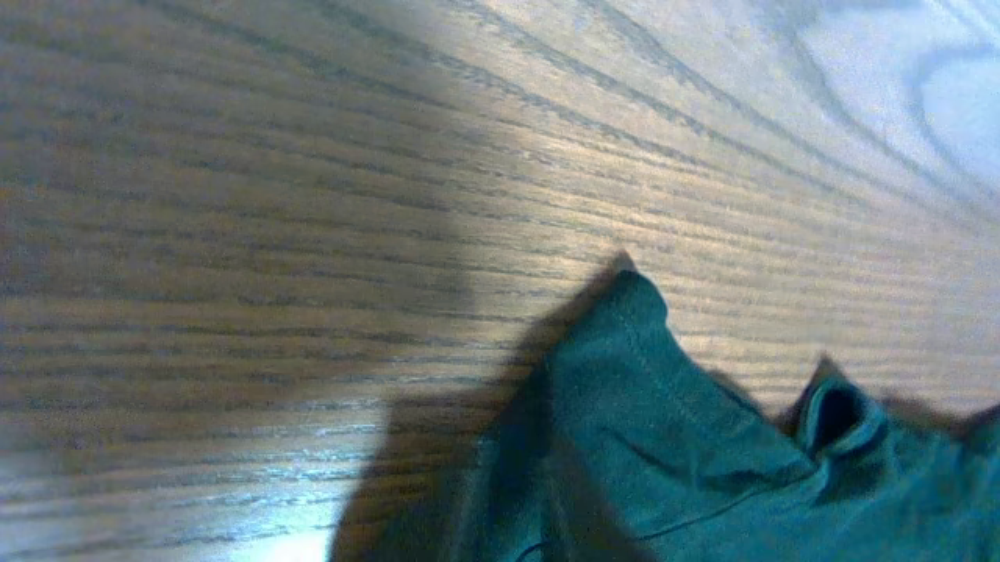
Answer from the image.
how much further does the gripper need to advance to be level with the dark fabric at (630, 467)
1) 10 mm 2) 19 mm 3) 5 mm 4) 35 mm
4
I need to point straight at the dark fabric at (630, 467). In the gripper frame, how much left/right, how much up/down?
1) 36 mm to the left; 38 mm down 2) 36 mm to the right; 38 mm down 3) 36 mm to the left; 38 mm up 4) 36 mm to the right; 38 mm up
2
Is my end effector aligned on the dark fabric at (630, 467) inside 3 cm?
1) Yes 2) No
2
